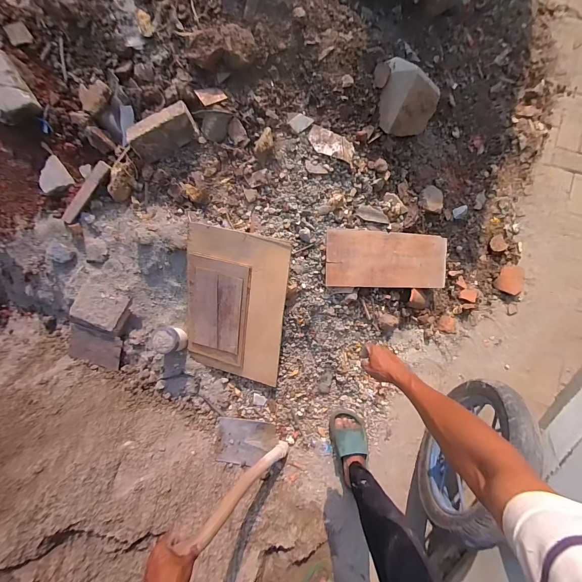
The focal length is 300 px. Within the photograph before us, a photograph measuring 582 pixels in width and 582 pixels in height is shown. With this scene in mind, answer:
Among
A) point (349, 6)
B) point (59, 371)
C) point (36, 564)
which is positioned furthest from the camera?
point (59, 371)

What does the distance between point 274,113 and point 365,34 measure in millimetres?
407

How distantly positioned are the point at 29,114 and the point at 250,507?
4.955ft

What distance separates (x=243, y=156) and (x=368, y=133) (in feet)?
1.440

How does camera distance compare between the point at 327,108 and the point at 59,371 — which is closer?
the point at 327,108

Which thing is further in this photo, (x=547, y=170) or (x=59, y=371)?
(x=547, y=170)

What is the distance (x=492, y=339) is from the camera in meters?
1.234

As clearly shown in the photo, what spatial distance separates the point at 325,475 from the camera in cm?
112.2

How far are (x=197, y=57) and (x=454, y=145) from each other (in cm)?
103.0

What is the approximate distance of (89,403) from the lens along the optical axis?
1.090m

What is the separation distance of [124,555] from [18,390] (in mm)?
640

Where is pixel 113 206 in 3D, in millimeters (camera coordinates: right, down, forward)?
(-638, -302, 1079)

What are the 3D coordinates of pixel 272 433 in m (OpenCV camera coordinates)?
(-0.072, 0.542, 1.146)

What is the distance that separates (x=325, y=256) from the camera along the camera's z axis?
1.047m

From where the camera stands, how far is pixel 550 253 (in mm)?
1283

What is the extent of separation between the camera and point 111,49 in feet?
3.129

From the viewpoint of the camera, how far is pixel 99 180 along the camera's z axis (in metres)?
1.041

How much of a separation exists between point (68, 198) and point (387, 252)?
1.155 metres

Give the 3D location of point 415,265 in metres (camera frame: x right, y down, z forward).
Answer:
(0.465, -0.093, 1.123)

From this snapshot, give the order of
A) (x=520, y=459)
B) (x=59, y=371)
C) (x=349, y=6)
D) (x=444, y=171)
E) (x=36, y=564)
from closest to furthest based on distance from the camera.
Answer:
(x=520, y=459) < (x=36, y=564) < (x=349, y=6) < (x=59, y=371) < (x=444, y=171)

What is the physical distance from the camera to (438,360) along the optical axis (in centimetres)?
120.2

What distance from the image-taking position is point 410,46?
3.567 feet

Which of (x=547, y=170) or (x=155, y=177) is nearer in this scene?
(x=155, y=177)
